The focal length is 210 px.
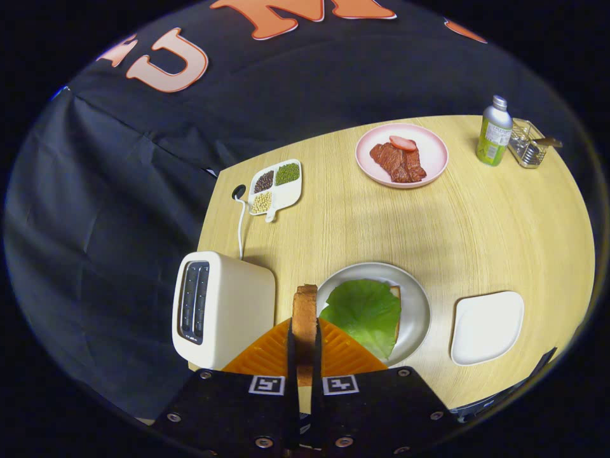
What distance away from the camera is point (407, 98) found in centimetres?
44.2

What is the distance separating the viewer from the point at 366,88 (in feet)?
1.48

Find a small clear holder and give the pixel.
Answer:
(527, 145)

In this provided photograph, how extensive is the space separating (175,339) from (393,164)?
0.56 meters

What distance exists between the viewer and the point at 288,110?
1.968 ft

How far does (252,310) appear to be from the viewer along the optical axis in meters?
0.32

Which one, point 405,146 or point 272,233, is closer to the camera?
point 405,146

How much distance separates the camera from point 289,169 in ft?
1.78

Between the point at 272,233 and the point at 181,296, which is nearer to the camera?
the point at 181,296

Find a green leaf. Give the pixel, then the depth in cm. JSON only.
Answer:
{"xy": [363, 313], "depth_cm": 28.7}

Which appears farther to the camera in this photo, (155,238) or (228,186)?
(155,238)

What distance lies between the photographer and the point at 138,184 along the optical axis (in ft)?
2.41

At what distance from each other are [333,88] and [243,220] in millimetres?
524

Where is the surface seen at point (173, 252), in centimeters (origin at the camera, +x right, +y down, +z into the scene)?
(-66.0, 12.6, 89.5)

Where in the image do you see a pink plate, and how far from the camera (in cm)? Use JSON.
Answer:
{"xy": [430, 156], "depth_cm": 37.7}

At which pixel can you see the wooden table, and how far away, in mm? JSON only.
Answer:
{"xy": [465, 222], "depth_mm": 294}

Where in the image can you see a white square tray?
(487, 326)

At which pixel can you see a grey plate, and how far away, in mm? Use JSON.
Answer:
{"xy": [417, 305], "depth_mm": 270}

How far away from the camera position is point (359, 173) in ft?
1.48

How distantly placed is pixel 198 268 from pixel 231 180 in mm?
479

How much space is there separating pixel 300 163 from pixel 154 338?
1.01 metres

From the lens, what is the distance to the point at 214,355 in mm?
221

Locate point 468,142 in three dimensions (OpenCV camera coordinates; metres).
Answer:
(0.400, -0.250, 0.350)
